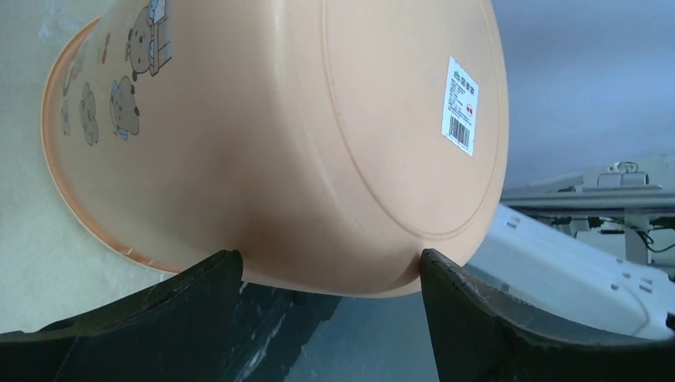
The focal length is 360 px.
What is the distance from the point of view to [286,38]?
0.102 m

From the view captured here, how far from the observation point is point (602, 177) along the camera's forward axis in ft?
1.869

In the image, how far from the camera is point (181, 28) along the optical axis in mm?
116

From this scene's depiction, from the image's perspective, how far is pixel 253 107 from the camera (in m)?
0.105

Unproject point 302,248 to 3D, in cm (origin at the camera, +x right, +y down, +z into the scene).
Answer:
(-1.2, 2.0, 12.5)

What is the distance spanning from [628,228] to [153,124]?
2.339 ft

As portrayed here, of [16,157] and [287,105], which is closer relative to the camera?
[287,105]

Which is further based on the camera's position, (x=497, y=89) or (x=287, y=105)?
(x=497, y=89)

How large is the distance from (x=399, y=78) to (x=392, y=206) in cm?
5.0

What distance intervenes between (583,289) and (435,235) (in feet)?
0.642

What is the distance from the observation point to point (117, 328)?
0.231ft

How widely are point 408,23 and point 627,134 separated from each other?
53.2 centimetres

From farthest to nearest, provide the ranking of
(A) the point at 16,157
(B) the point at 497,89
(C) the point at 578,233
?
(C) the point at 578,233
(A) the point at 16,157
(B) the point at 497,89

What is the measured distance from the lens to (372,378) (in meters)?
0.493

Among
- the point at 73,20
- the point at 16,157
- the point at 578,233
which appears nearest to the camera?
the point at 16,157

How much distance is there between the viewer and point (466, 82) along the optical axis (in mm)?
181

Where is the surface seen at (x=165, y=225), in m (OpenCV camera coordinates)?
(-0.080, 0.016, 0.168)

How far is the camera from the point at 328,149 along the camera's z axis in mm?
111

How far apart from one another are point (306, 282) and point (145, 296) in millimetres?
62

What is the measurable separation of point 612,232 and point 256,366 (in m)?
0.607

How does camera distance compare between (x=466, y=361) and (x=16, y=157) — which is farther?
(x=16, y=157)

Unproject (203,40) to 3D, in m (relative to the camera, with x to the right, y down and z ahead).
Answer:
(-0.040, -0.045, 0.110)

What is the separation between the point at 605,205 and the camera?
1.835 feet
